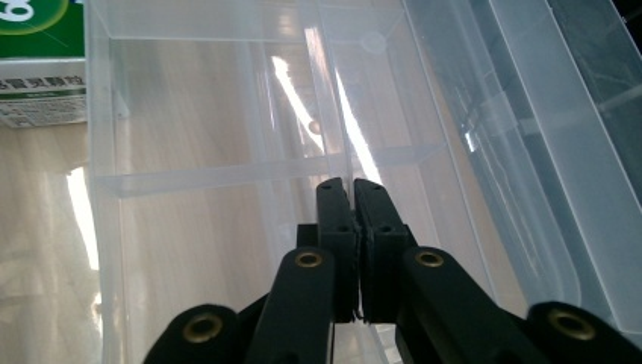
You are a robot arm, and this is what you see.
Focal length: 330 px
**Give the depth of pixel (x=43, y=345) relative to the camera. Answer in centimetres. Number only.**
21.1

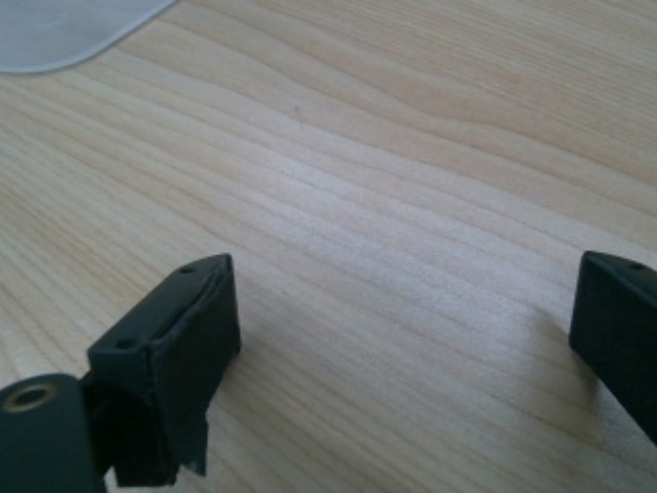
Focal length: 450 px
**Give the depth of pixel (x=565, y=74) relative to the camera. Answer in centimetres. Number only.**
14.2

